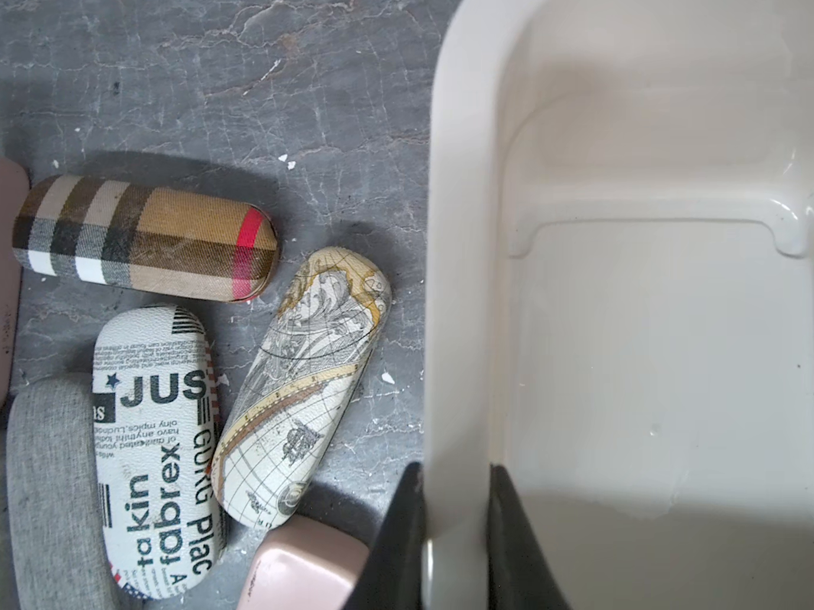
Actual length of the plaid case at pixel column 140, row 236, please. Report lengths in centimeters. 15.7 cm
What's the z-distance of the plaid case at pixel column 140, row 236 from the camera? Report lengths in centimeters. 22.6 cm
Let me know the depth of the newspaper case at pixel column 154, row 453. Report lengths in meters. 0.226 m
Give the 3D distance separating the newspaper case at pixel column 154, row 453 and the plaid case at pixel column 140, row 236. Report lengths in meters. 0.115 m
